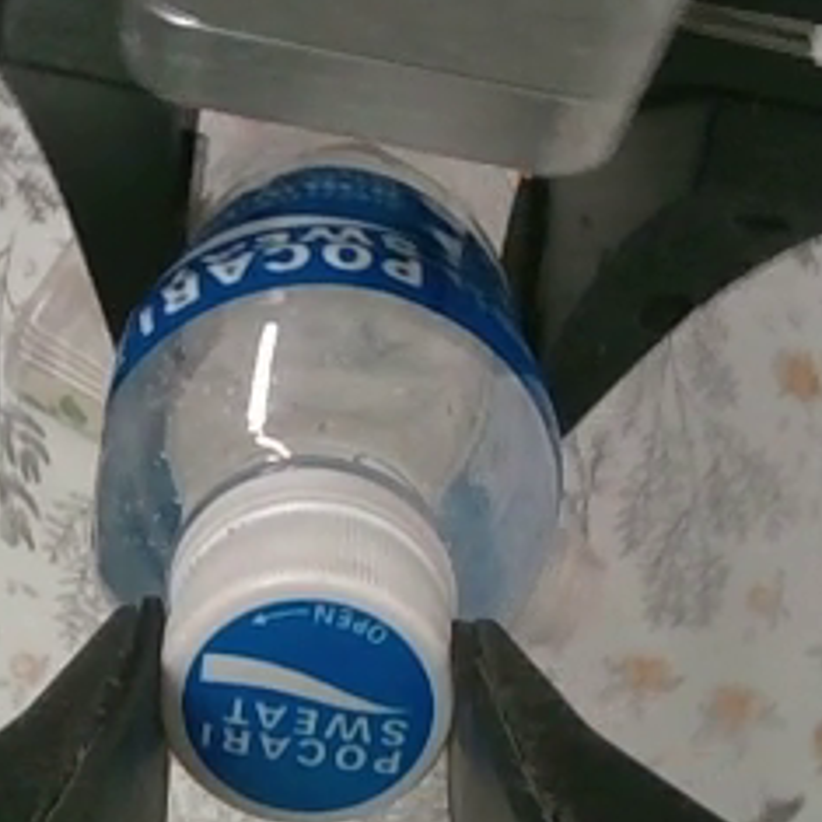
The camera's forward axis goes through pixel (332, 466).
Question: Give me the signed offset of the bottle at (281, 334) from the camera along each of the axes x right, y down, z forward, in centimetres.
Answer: -0.6, -1.6, 16.2

